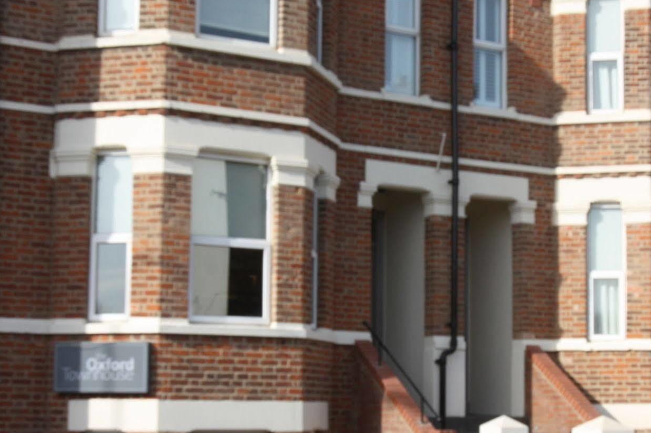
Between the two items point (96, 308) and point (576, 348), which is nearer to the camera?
point (96, 308)

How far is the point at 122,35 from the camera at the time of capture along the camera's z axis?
47.9 ft

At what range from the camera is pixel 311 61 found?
15181mm

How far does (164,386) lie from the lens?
1382 cm

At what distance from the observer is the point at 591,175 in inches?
713

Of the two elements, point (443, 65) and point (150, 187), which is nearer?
point (150, 187)

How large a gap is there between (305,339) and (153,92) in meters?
3.32

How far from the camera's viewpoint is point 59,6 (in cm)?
1502

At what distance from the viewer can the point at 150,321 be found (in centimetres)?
1392

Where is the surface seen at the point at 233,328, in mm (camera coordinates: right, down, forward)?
(-1034, 1259, 14237)

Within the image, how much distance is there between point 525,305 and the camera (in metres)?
17.9

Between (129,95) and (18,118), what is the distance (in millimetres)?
1354

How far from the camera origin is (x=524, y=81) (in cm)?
1830

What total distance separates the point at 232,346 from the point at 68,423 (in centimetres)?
200

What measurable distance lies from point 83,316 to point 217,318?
151cm

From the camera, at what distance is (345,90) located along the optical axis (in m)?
16.8

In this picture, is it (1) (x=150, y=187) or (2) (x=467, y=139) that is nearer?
(1) (x=150, y=187)

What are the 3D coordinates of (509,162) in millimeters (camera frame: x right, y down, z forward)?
(2641, -777, 18012)

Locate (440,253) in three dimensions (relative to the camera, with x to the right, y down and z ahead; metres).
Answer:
(1.59, 0.51, 17.42)

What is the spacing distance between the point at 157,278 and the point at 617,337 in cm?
715

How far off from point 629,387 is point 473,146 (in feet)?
13.3
